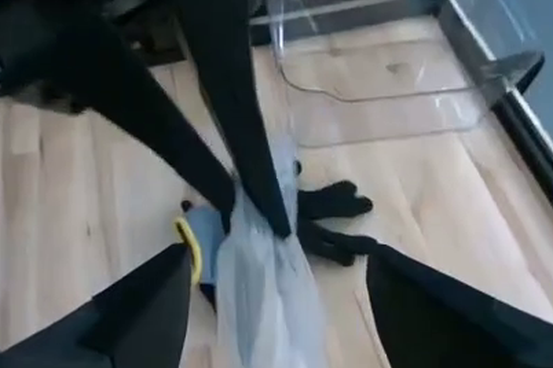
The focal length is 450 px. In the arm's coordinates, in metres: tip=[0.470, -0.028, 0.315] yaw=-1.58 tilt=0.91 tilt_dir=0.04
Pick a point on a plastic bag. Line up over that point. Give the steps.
Plastic bag: at (270, 313)
Spot straight below the gripper: (282, 284)
Gap right in the image ≈ -0.004 m
Gap up in the image ≈ -0.008 m
Image right, in the arm's axes = (cos(yaw), sin(yaw)) = (cos(-1.58), sin(-1.58)) = (-0.009, -1.000)
Image up, in the arm's axes = (-sin(yaw), cos(yaw)) = (1.000, -0.009)
Move = gap right × image right + gap up × image up = -0.004 × (-0.009, -1.000) + (-0.008) × (1.000, -0.009) = (-0.008, 0.004) m
New position = tip + move = (0.470, -0.028) + (-0.008, 0.004) = (0.462, -0.024) m
Length of the move = √((-0.008)² + 0.004²) = 0.009 m
Already lined up (within 0.02 m)? 0.009 < 0.02, so yes
